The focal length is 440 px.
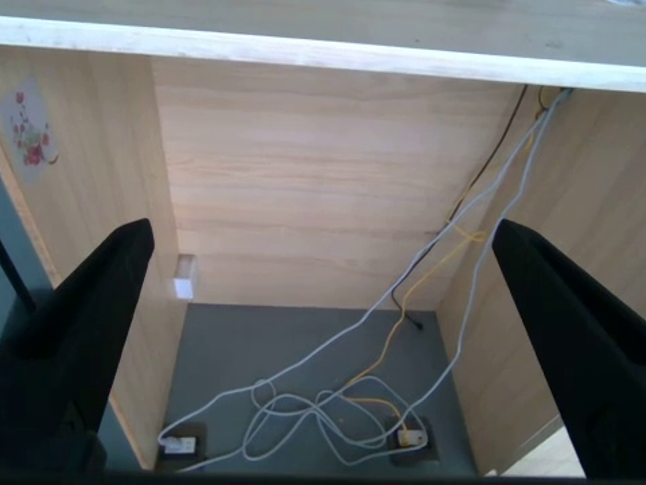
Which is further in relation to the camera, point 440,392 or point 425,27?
point 440,392

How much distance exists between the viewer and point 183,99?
864 millimetres

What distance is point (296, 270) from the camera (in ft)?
4.105

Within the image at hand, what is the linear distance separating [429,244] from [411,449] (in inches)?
20.73

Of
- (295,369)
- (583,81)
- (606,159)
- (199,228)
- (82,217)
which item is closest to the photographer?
(583,81)

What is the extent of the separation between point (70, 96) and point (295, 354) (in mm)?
933

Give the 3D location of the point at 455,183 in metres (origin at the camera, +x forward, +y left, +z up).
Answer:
(1.072, -0.310, 0.135)

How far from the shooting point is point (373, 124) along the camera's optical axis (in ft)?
3.094

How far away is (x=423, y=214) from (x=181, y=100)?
2.067 feet

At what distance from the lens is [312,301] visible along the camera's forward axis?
135.5 cm

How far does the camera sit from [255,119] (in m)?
0.910

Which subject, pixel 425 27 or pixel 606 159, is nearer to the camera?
pixel 425 27

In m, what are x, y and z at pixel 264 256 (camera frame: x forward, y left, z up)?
(1.200, 0.158, -0.042)

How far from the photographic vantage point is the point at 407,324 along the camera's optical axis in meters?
1.372

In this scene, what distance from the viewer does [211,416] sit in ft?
3.689

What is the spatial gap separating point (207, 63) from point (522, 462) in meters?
1.043

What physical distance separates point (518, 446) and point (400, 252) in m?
0.526

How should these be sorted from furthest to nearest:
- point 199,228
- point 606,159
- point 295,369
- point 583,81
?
point 295,369
point 199,228
point 606,159
point 583,81

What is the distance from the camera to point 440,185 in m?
1.072

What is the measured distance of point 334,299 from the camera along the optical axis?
1.363 meters

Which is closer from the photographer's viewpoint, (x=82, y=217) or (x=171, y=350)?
(x=82, y=217)

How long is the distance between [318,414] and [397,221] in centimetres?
54.1

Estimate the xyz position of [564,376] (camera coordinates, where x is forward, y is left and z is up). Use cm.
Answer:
(10.3, -5.4, -3.0)
